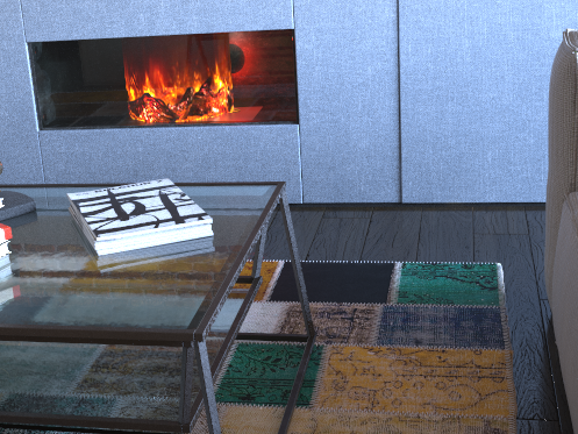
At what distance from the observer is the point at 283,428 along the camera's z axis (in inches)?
77.1

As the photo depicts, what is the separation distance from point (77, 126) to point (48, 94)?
0.14 meters

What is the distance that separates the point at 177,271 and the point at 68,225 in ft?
1.22

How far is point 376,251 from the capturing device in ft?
9.61

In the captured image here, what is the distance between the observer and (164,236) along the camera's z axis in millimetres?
1869

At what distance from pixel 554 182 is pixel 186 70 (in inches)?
54.5

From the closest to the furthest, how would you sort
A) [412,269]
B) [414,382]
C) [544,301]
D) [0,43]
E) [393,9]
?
[414,382], [544,301], [412,269], [393,9], [0,43]

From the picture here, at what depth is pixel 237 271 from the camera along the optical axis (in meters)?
1.72

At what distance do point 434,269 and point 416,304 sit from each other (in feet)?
0.77

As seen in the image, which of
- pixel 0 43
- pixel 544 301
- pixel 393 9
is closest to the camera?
pixel 544 301

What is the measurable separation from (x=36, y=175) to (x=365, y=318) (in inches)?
57.7

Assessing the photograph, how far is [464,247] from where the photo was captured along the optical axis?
2.93 metres

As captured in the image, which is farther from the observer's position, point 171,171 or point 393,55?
point 171,171

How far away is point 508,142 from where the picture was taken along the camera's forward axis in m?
3.17

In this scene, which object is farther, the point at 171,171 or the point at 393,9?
the point at 171,171

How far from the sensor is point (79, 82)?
10.9 feet

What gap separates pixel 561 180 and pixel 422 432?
63cm

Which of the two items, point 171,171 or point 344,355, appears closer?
point 344,355

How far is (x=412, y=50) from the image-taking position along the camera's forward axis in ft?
10.3

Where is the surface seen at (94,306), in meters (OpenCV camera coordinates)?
(-0.31, 0.14, 1.61)

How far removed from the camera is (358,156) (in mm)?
3259

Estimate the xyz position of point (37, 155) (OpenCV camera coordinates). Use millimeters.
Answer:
(-847, -209, 3422)

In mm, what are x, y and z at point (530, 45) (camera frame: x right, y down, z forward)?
(689, -491, 3072)
